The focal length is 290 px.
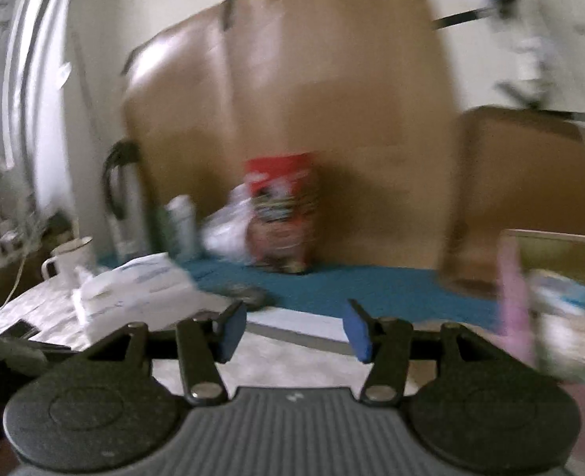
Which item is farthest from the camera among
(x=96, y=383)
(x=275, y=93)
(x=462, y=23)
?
(x=275, y=93)

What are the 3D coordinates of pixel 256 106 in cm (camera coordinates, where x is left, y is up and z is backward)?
(6.8, 24.6, -50.8)

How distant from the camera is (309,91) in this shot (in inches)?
18.05

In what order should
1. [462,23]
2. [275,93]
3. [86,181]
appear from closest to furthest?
[462,23], [275,93], [86,181]

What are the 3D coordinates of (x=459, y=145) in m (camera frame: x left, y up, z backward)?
(-0.260, 0.143, -0.387)

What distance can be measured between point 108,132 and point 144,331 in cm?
82.8

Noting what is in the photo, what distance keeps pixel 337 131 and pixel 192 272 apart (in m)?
0.349

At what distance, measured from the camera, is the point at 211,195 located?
0.618m

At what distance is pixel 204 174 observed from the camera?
609mm

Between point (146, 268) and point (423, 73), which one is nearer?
point (146, 268)

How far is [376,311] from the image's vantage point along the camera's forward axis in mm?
324

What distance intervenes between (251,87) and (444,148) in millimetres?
360

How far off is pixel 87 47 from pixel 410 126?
89.8 centimetres

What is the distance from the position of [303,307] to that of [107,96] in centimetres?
77.8

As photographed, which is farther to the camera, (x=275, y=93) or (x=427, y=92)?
(x=275, y=93)

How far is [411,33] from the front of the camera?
1.162 feet

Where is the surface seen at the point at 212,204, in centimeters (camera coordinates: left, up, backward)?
(17.6, 7.3, -62.4)

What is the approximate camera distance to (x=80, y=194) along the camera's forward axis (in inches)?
25.97

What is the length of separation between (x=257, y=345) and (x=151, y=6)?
80.6 cm

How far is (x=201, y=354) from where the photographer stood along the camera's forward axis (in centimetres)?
7.2

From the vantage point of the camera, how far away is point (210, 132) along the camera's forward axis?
56.6 centimetres

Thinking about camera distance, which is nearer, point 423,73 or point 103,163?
point 423,73

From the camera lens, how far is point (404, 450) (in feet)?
0.126
